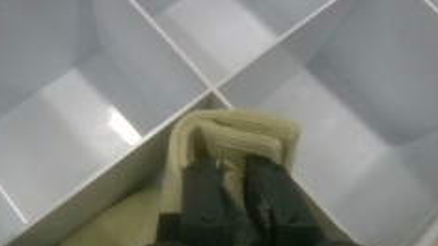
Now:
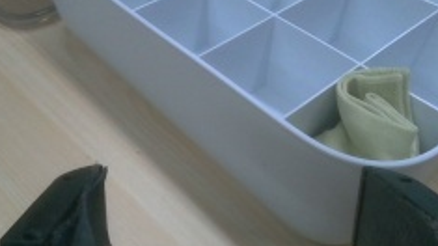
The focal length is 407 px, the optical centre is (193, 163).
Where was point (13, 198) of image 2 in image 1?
out of view
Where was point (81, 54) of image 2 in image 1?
out of view
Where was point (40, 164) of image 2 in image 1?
out of view
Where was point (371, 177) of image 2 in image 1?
on the gripper
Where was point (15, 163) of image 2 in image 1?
out of view
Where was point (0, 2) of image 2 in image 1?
out of view
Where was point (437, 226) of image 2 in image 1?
on the gripper
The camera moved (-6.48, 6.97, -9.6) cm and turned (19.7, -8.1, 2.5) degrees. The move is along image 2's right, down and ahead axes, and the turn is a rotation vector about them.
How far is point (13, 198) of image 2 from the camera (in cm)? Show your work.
Match in image 1: out of view, so can't triangulate
Depth by eye ~ 23.5 cm
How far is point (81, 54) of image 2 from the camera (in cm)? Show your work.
Match in image 1: out of view, so can't triangulate
Depth by eye ~ 31.3 cm
